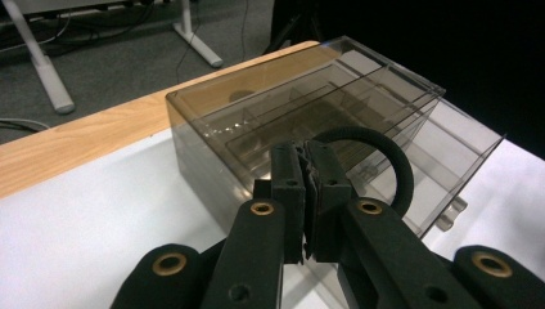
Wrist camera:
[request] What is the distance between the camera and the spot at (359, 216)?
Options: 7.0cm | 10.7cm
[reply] 7.0cm
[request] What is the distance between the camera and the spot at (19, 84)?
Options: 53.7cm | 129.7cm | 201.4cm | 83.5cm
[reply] 129.7cm
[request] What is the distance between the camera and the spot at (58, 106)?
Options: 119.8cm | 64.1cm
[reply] 119.8cm
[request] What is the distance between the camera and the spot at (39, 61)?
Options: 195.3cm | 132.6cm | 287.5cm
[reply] 132.6cm
